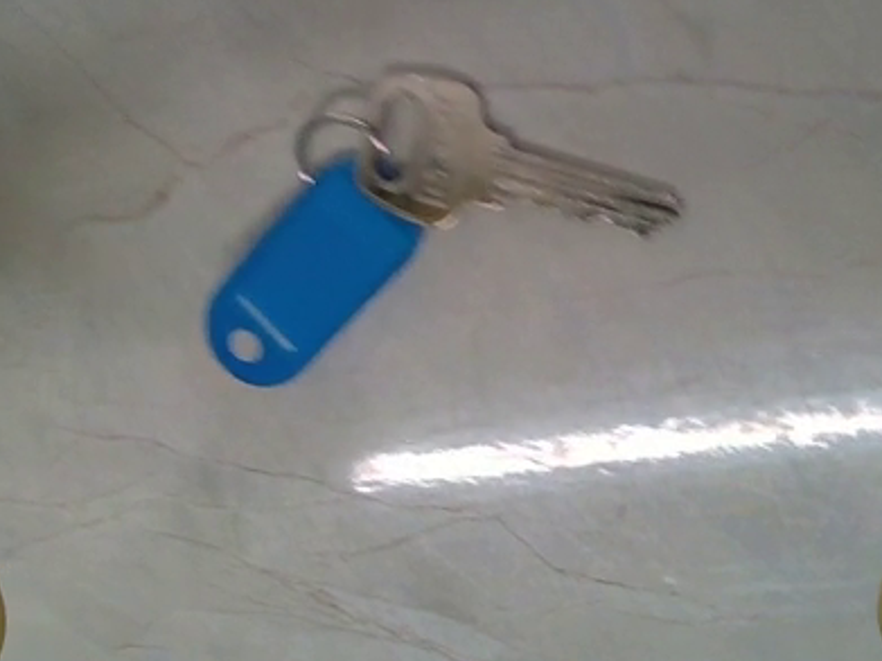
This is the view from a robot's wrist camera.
Which one, the blue plastic tag near x=310, y=294 or the silver blade, is not the rightmost of the two? the blue plastic tag
If the blue plastic tag near x=310, y=294 were turned to face the silver blade, would it be facing to the left or right in the photo? right
